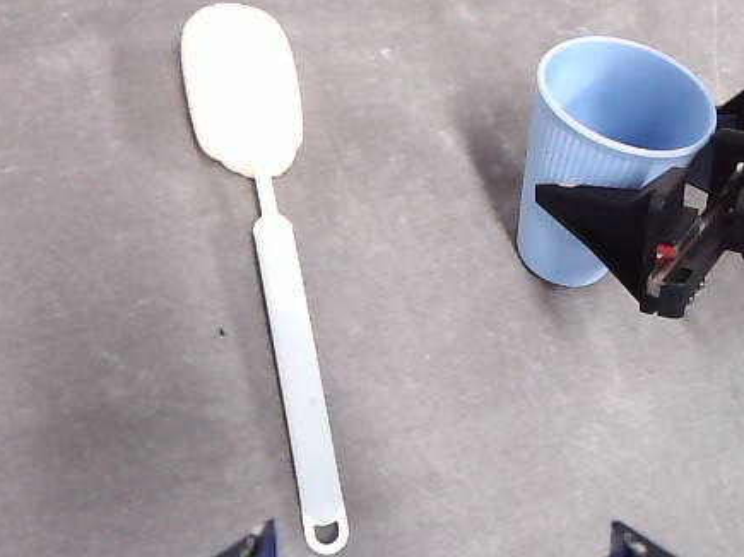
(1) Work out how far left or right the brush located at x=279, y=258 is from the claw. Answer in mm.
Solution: For the fingers to line up with the brush located at x=279, y=258, the hand should shift 80 mm to the left.
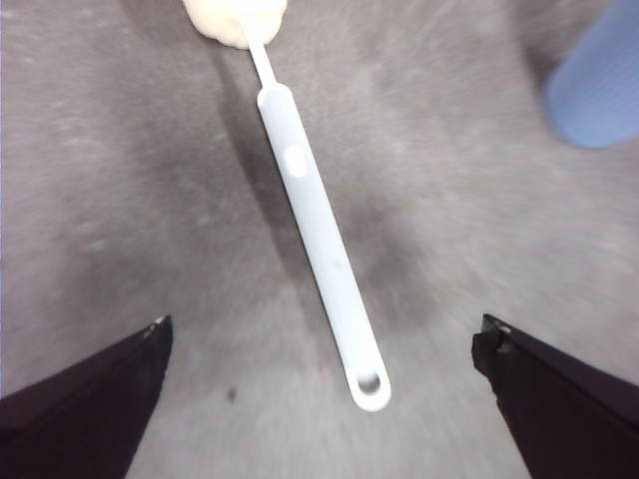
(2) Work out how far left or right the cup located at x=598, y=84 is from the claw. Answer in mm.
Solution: For the fingers to line up with the cup located at x=598, y=84, the hand should shift 142 mm to the right.
